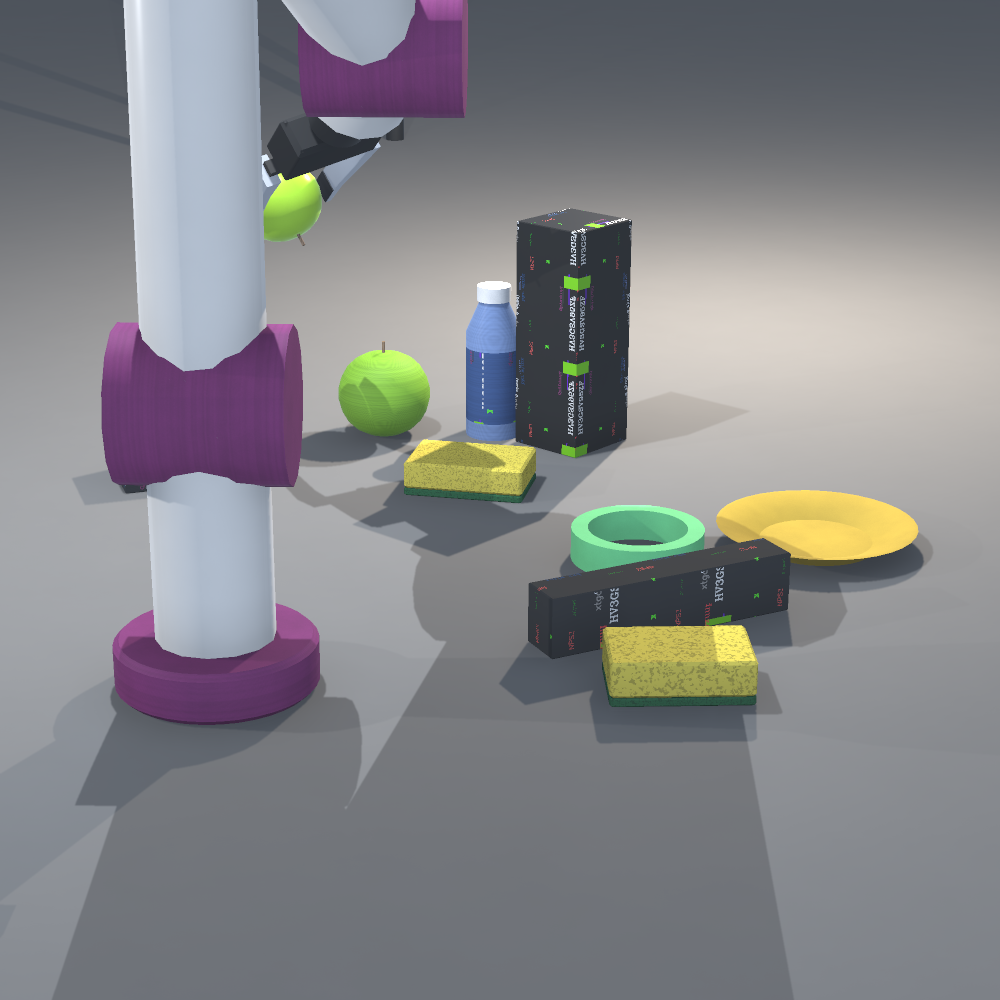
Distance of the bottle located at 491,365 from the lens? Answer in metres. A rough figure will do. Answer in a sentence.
From the viewpoint of this photo, the bottle located at 491,365 is 1.9 meters away.
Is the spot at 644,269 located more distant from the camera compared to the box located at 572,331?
yep
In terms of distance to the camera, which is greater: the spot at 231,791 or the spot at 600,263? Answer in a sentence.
Of the spot at 231,791 and the spot at 600,263, the more remote from the camera is the spot at 600,263.
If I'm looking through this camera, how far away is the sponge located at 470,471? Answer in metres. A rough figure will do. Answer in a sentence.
The z-distance from the camera to the sponge located at 470,471 is 1.7 meters.
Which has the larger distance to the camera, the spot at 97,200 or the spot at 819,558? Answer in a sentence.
Looking at the spot at 97,200 and the spot at 819,558, the one further back is the spot at 97,200.
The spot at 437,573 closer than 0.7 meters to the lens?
nope
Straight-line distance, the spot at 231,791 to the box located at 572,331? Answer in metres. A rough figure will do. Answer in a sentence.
The 3D distance between the spot at 231,791 and the box located at 572,331 comes to 0.7 meters.
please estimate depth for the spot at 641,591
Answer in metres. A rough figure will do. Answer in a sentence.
The camera's distance to the spot at 641,591 comes out to 1.5 meters.
